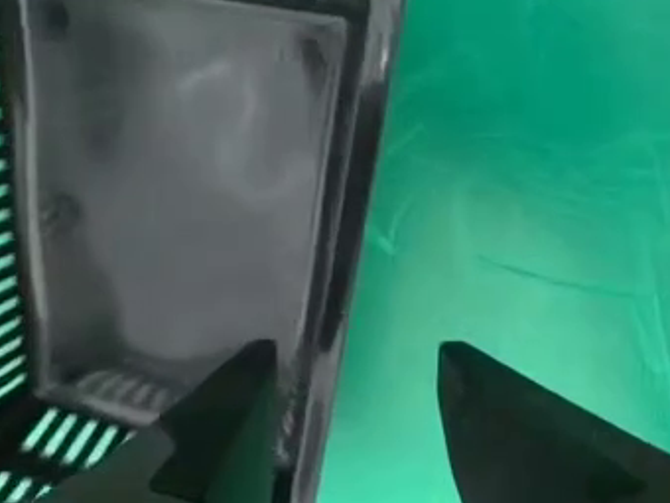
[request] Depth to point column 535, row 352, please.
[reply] approximately 16 cm
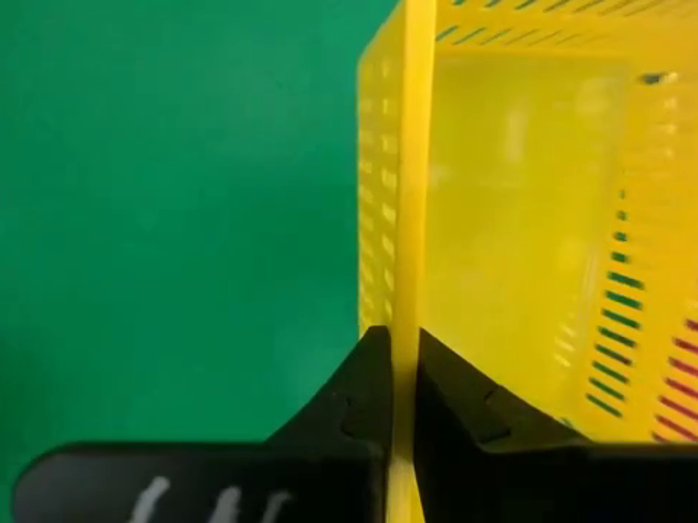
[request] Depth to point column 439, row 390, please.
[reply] approximately 7 cm
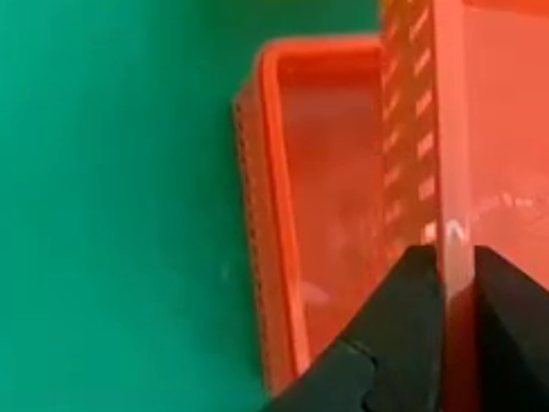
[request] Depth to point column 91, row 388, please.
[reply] approximately 28 cm
